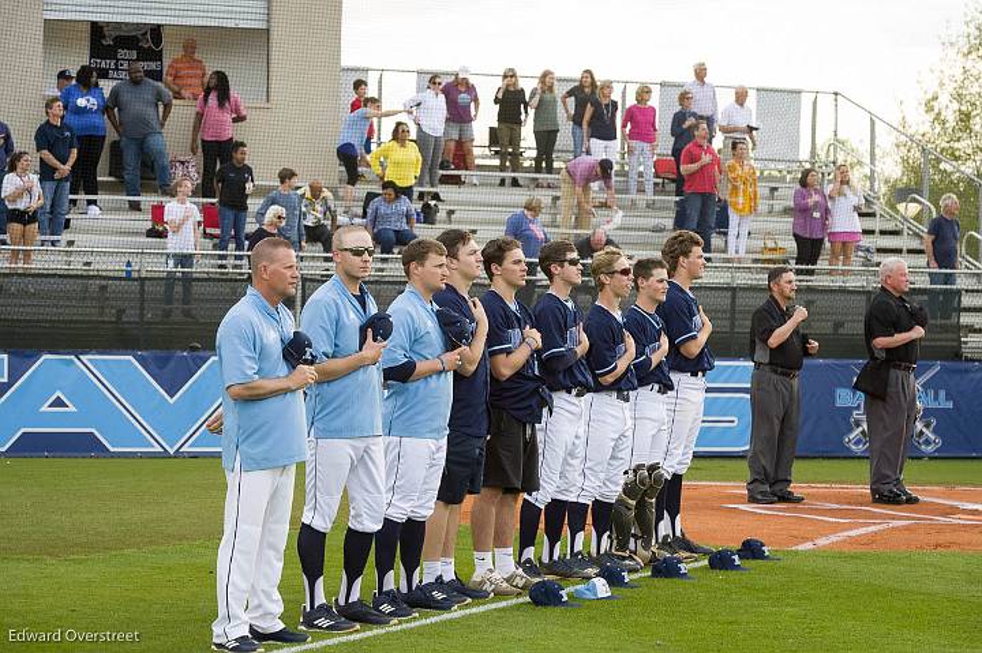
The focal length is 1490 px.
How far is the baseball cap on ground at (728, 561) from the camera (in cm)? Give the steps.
Edge pixels: (707, 559), (741, 559)
Real span ≈ 25.3 cm
Span in the image = 741 − 707 = 34 px
Distance from the camera = focal length × real span / span in the image = 1490 × 25.3 / 34 = 1108.7 cm
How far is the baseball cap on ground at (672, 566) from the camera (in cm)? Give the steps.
Edge pixels: (650, 570), (688, 571)
Real span ≈ 27.6 cm
Span in the image = √((688 − 650)² + (571 − 570)²) = 38 px
Distance from the camera = focal length × real span / span in the image = 1490 × 27.6 / 38 = 1082.2 cm
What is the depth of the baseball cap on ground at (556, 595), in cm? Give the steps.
Edge pixels: (530, 602), (576, 603)
Real span ≈ 29.2 cm
Span in the image = √((576 − 530)² + (603 − 602)²) = 46 px
Distance from the camera = focal length × real span / span in the image = 1490 × 29.2 / 46 = 945.8 cm
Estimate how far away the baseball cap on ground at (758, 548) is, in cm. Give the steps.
Edge pixels: (739, 557), (775, 557)
Real span ≈ 28.2 cm
Span in the image = 775 − 739 = 36 px
Distance from the camera = focal length × real span / span in the image = 1490 × 28.2 / 36 = 1167.2 cm
